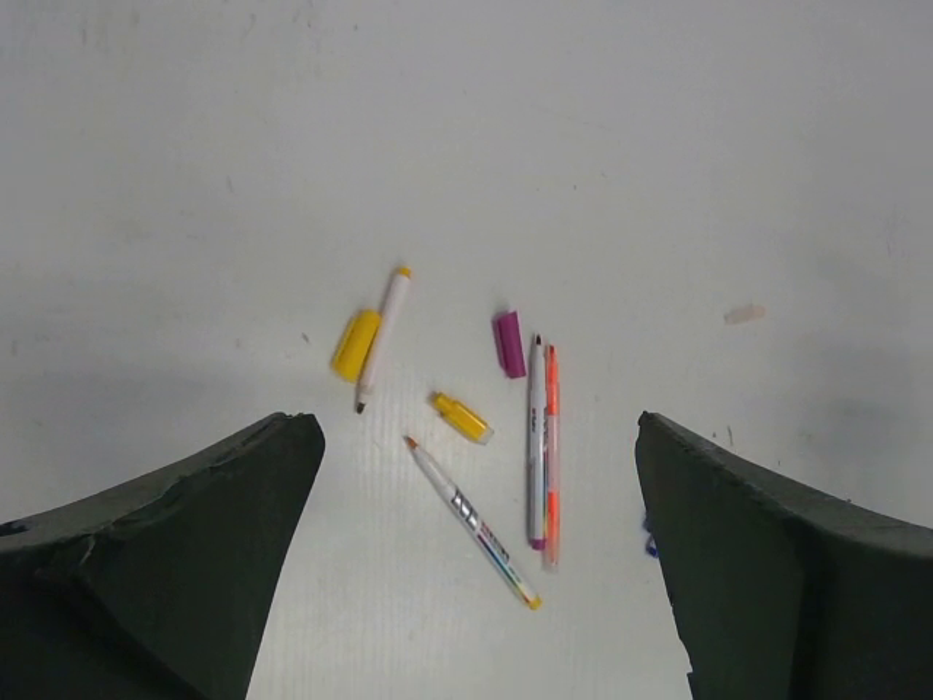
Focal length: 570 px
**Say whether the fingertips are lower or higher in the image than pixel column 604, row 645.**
In the image, the fingertips appear higher than pixel column 604, row 645.

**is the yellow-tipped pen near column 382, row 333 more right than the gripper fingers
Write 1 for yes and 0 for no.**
0

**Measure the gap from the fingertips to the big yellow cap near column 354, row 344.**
That's about 18.3 centimetres.

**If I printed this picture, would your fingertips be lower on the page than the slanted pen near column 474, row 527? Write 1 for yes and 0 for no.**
0.

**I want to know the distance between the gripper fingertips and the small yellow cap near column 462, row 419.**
Around 18.9 centimetres, I'd say.

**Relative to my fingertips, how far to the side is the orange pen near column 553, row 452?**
Just about 5.3 centimetres to the right.

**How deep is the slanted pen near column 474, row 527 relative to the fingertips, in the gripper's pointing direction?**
Estimated 5.8 centimetres.

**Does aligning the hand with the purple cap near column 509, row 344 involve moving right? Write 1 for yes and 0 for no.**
1

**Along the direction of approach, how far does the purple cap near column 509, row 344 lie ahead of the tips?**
The purple cap near column 509, row 344 is 15.1 centimetres ahead.

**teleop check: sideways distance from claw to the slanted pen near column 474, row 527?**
0.4 centimetres to the right or so.

